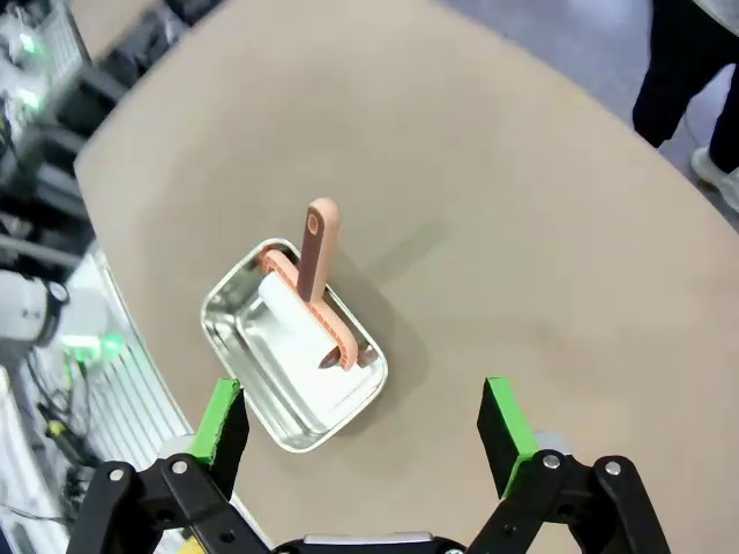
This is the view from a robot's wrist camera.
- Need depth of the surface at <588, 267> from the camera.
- 36.3 centimetres.
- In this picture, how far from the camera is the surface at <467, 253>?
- 40.0 centimetres.
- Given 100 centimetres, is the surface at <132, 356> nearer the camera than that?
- Yes.
